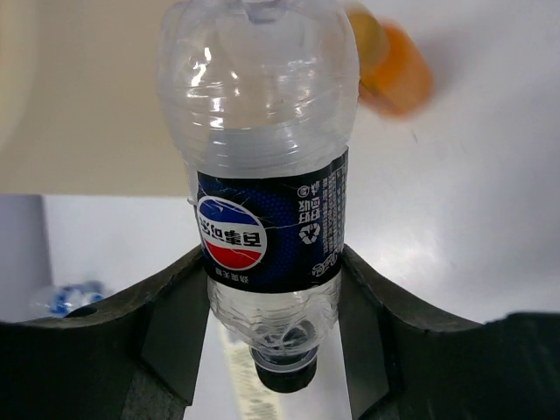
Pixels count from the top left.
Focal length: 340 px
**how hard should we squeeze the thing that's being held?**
Keep the grip light, since the thin plastic walls would crush easily.

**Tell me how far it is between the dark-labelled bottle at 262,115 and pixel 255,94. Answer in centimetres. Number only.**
0.6

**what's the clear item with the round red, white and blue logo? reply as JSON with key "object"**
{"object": "plastic Pepsi bottle"}

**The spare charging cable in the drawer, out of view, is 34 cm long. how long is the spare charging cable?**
The spare charging cable is 34 cm long.

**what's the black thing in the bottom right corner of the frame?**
part of the gripper

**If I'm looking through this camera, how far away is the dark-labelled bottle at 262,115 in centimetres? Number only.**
8.8

